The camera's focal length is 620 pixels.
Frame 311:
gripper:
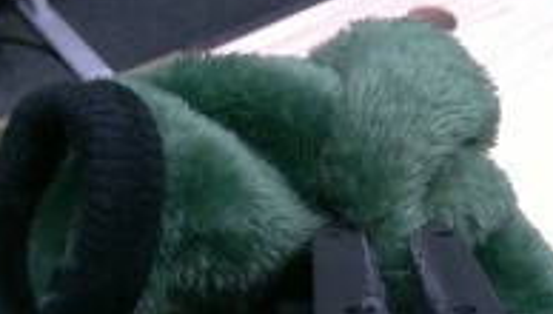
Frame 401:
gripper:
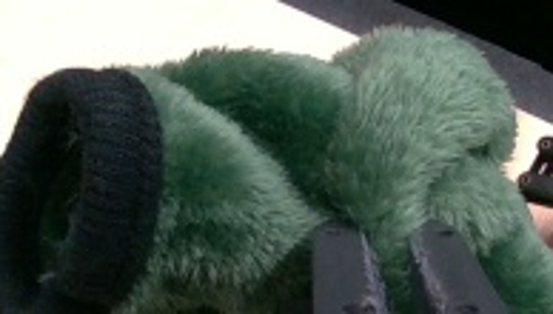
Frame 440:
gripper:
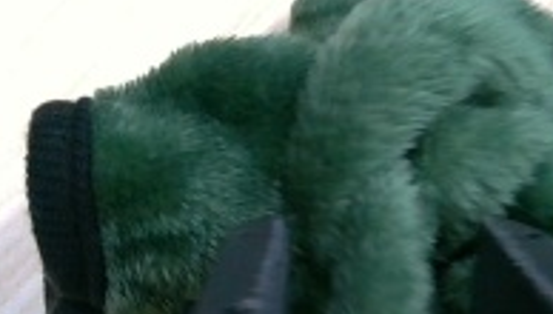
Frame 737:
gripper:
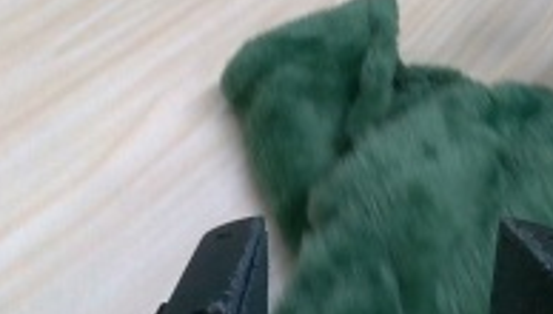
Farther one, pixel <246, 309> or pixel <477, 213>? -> pixel <477, 213>
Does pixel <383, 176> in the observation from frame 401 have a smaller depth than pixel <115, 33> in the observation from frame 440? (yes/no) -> yes
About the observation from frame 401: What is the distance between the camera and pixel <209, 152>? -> 4.0 in
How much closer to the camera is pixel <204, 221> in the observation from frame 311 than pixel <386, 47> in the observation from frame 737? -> 5.3 in
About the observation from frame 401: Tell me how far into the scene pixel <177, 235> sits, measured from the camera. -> 3.8 in
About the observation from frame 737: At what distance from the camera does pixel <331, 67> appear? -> 9.1 in
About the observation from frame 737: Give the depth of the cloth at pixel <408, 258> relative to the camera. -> 6.3 in
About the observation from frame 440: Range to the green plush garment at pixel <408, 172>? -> 3.5 in
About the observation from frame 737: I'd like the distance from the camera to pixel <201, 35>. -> 11.4 in
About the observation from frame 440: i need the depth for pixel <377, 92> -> 3.4 in
